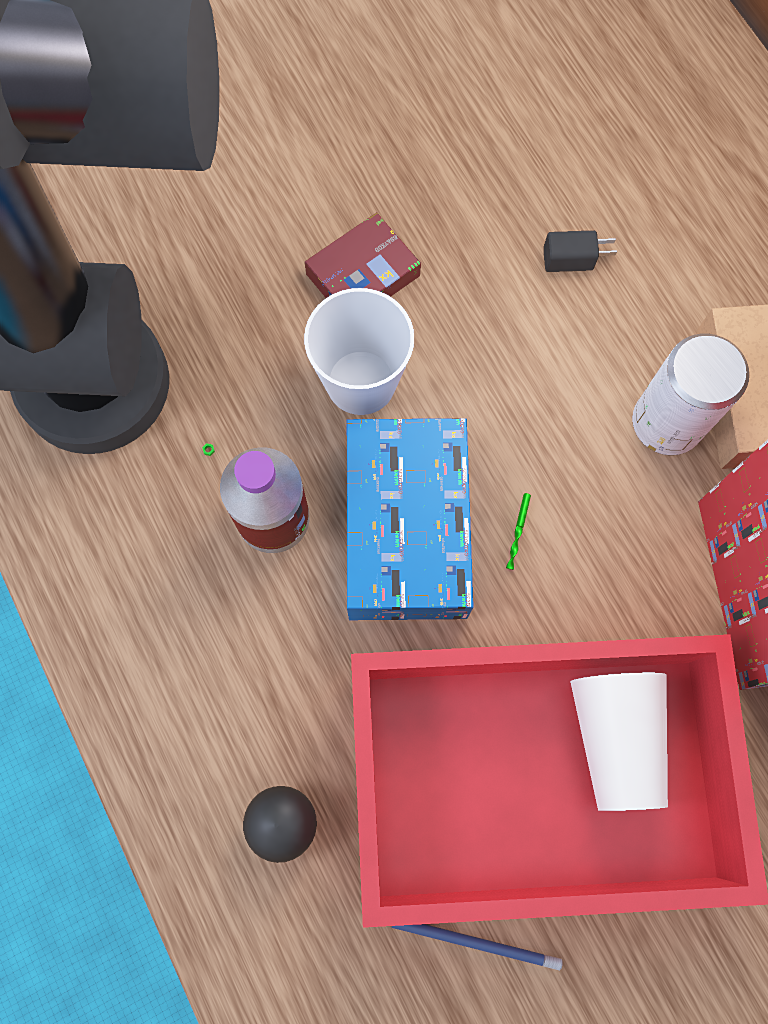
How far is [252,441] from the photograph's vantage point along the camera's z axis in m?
0.91

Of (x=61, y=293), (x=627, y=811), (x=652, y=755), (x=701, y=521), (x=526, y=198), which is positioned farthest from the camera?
(x=526, y=198)

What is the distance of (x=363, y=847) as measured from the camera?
0.74 metres

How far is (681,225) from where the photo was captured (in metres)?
0.97

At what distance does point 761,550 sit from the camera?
30.19 inches

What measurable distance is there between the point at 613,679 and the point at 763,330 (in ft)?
1.15

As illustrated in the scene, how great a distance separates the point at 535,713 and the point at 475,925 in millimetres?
176

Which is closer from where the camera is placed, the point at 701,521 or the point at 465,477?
the point at 465,477

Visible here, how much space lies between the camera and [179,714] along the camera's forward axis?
0.84 m

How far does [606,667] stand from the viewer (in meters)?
0.85

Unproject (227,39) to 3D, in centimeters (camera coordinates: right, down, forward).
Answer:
(-16.1, -48.5, 102.1)

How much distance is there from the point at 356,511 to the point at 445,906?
12.33 inches

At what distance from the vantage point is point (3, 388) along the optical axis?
2.631ft

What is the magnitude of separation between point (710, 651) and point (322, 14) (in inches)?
29.34

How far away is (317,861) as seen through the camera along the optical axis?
31.87 inches

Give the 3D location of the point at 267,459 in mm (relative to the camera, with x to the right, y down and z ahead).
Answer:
(-88, -40, 754)

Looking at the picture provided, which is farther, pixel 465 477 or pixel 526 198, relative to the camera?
pixel 526 198

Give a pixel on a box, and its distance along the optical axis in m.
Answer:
(364, 261), 0.925 m
